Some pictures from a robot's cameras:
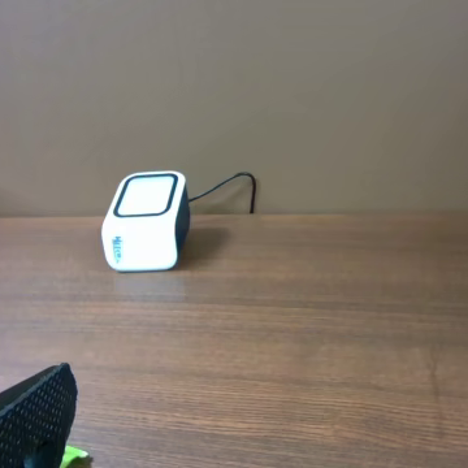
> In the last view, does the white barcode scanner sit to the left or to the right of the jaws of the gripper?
left
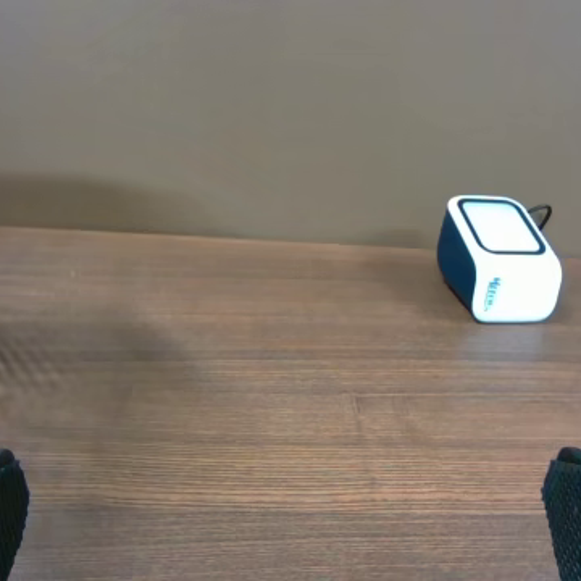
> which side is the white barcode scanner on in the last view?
right
